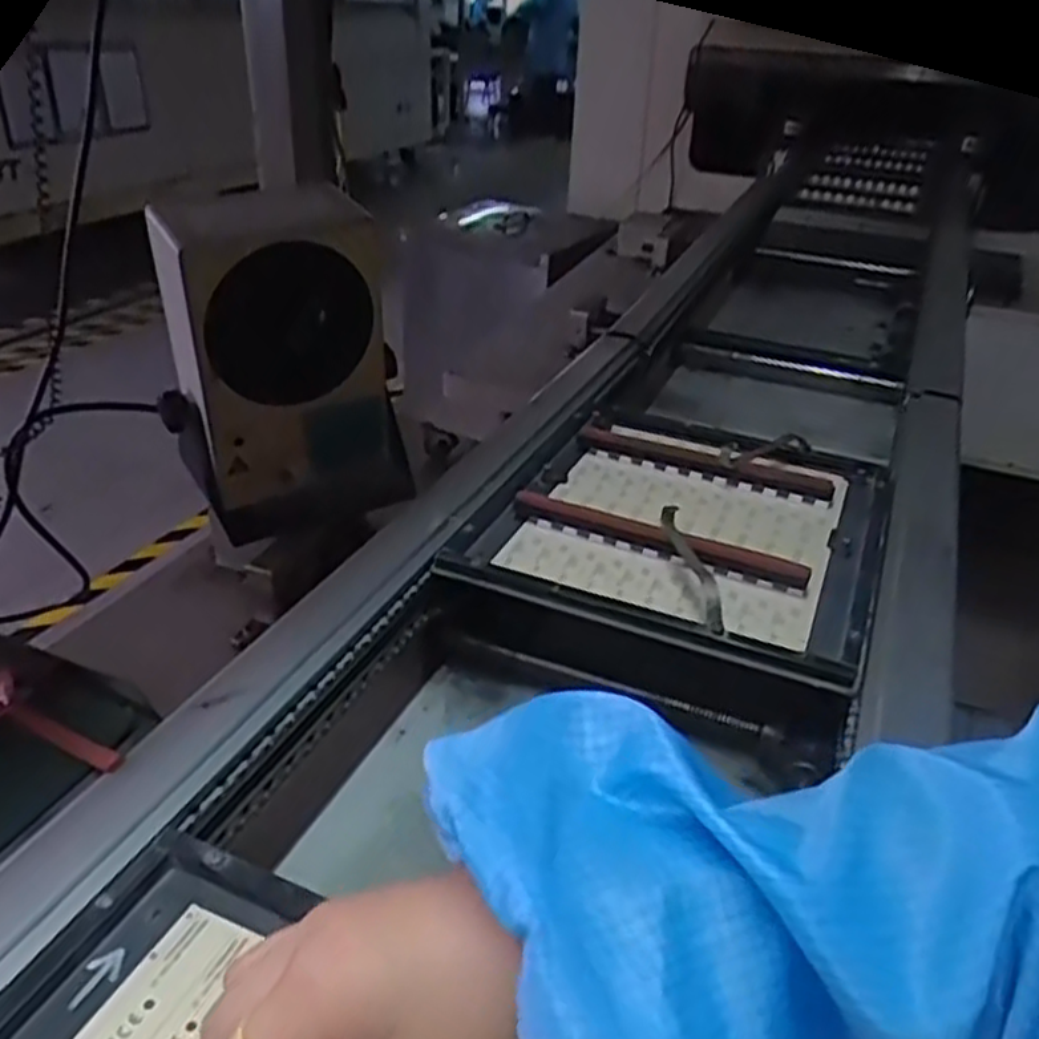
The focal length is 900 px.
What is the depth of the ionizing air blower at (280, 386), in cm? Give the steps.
Edges: (251, 192), (319, 520)
Physical size: about 25.9 cm
Apparent size = sqrt((319 - 251)^2 + (520 - 192)^2) = 335 px
Distance = focal length * physical size / apparent size = 900 * 25.9 / 335 = 69.6 cm
